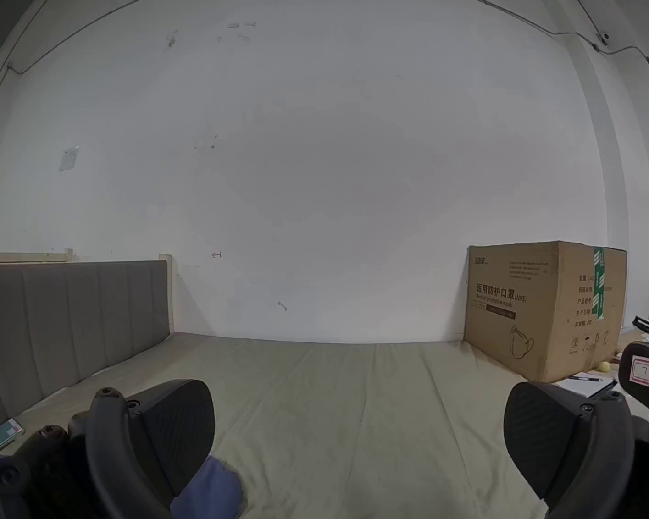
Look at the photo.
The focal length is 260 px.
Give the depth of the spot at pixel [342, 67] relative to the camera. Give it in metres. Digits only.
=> 1.189
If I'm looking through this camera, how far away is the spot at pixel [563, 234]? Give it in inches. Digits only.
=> 46.2
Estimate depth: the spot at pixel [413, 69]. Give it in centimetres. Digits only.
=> 118.6
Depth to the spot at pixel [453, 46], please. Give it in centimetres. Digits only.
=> 117.8
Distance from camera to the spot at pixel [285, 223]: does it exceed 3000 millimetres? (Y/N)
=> N.
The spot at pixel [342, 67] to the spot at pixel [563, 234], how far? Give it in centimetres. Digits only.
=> 169.7
